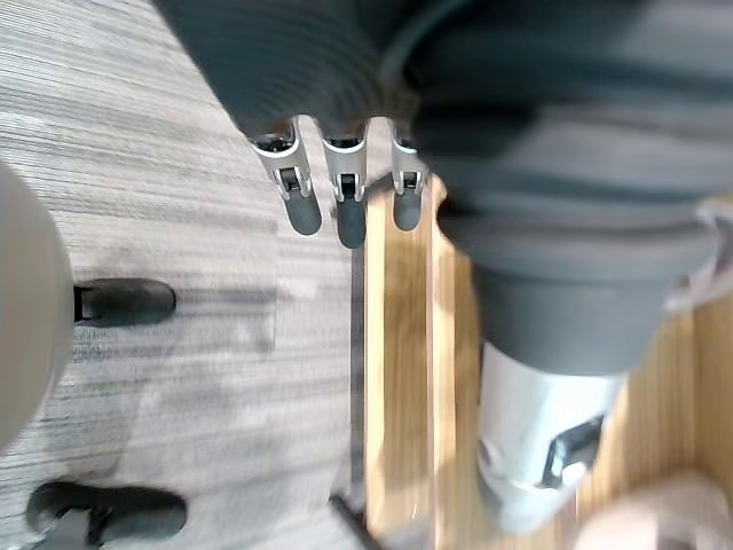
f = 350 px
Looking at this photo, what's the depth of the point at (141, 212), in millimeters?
Close to 492 mm.
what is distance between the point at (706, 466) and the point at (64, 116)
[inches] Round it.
Somewhere around 34 in.
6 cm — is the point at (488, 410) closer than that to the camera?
nope
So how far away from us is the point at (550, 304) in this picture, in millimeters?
64 mm from the camera.
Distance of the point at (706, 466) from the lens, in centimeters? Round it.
Around 34 cm.
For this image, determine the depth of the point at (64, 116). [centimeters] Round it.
It's 46 cm away.
